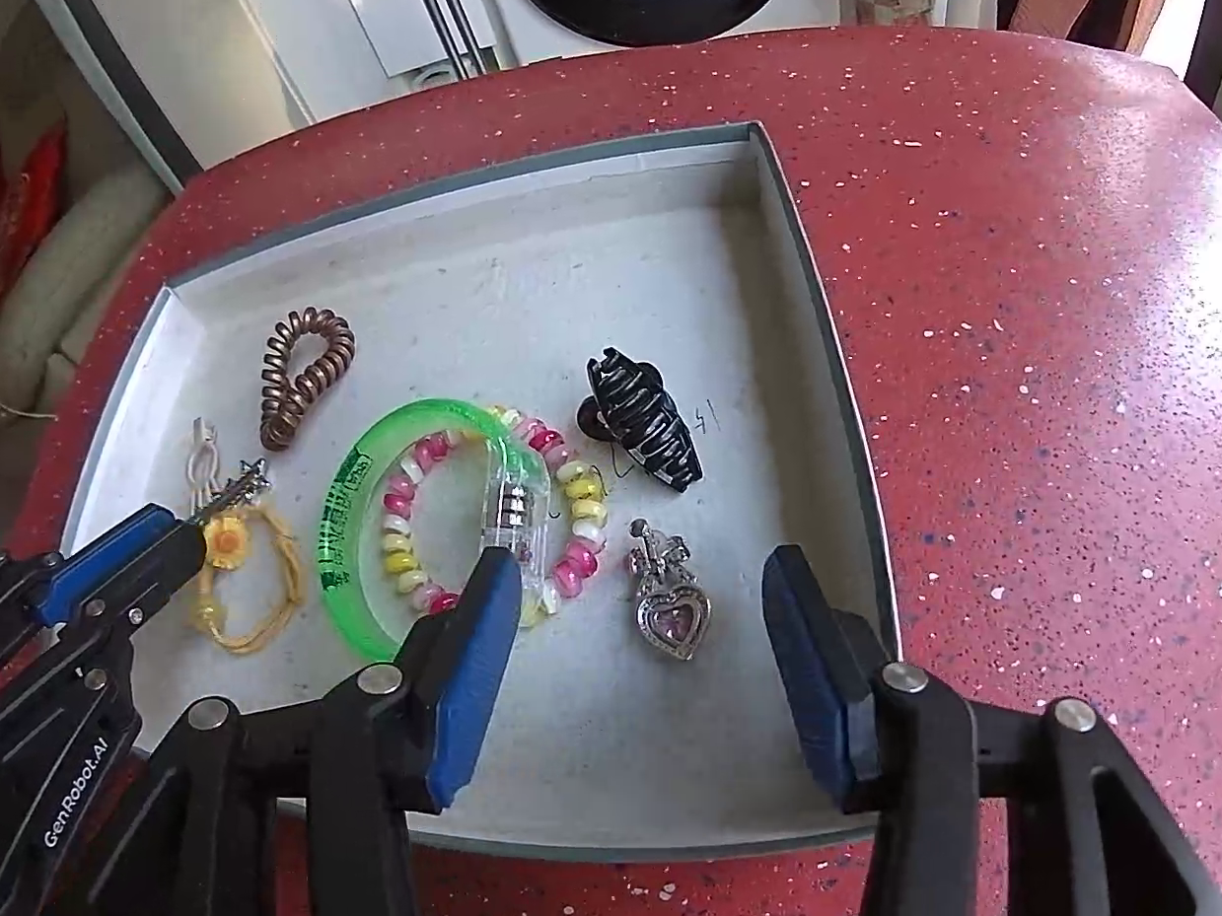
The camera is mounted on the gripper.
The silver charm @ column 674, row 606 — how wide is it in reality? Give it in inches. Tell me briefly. Best guess: 0.6 in.
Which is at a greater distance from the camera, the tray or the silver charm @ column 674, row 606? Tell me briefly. I think the tray.
